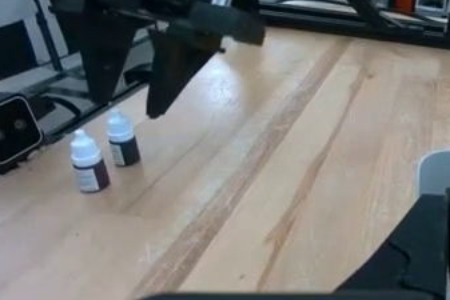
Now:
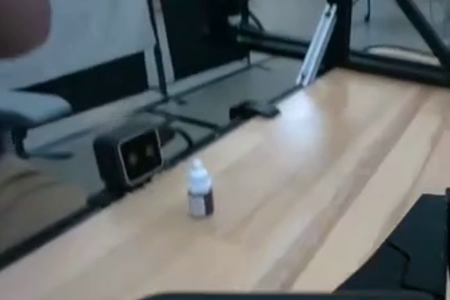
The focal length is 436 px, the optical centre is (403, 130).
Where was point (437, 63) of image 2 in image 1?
[353, 12]
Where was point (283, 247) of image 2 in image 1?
[193, 212]
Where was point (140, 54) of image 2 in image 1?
[18, 24]
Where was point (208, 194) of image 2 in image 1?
[99, 165]
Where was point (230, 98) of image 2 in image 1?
hidden
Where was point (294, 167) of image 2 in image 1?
[202, 129]
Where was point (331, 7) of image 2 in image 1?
out of view
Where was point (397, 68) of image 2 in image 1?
[312, 20]
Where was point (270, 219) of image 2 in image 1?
[176, 185]
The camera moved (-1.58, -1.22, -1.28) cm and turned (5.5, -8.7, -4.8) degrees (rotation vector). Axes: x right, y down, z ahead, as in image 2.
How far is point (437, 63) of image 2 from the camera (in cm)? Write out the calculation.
Match in image 1: (353, 12)
Lens distortion: small
Without the rotation = (353, 12) rotated by (-5.5, 8.7, 4.8) degrees = (428, 55)
Parallax in x = 428 − 437 = -9 px, too small to triangulate
Estimated depth ≈ 76.7 cm
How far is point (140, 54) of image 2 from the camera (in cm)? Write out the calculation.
Match in image 1: (18, 24)
Lens distortion: small
Without the rotation = (18, 24) rotated by (-5.5, 8.7, 4.8) degrees = (135, 51)
Parallax in x = 135 − 140 = -5 px, too small to triangulate
Estimated depth ≈ 243.9 cm
